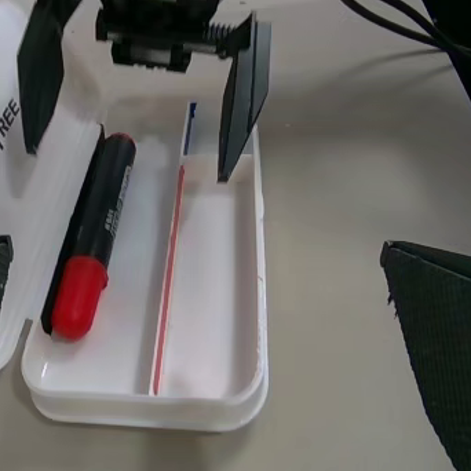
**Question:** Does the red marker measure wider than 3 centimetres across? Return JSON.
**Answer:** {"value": false}

